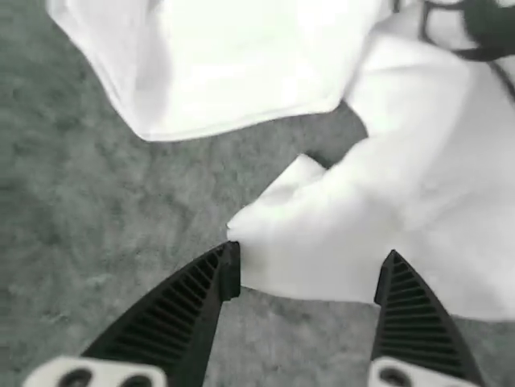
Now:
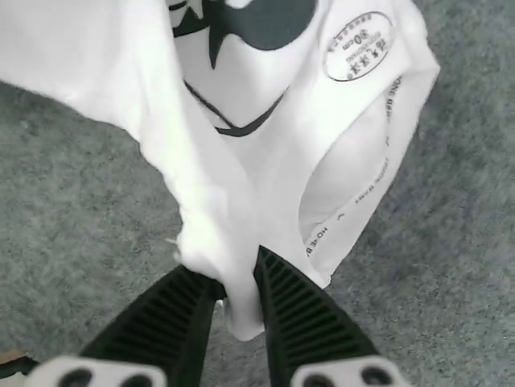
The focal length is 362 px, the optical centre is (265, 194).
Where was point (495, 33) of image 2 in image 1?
out of view
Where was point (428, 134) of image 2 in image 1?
out of view
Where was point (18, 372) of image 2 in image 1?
out of view
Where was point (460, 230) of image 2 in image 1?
out of view
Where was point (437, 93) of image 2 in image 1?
out of view
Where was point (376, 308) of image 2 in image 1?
out of view
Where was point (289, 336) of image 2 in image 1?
on the gripper
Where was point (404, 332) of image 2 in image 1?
out of view
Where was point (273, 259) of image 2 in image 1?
on the gripper
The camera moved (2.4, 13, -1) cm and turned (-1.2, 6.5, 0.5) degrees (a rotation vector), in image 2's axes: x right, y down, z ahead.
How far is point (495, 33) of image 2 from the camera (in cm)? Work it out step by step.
In image 1: out of view, so can't triangulate
Depth by eye ≈ 19.6 cm
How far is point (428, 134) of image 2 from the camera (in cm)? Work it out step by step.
In image 1: out of view, so can't triangulate
Depth by eye ≈ 20.4 cm
